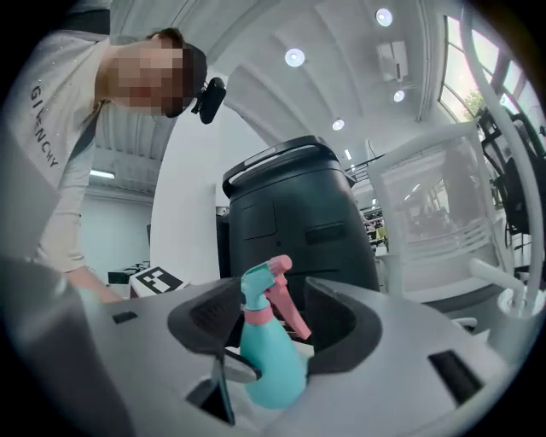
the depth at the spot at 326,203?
0.371 m
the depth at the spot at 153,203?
0.333 m
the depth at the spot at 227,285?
0.078 m
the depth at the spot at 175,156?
0.418 m
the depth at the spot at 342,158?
5.448 m
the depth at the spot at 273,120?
4.375 m
